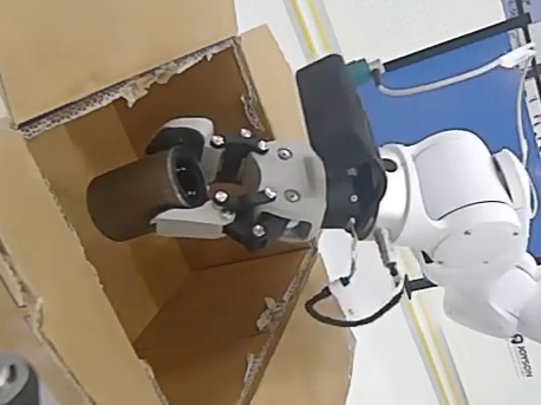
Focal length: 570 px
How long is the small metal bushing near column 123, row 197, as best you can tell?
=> 8.6cm
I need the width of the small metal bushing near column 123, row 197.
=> 4.0cm
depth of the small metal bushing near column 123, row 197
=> 38.8cm
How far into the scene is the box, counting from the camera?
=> 47.1cm
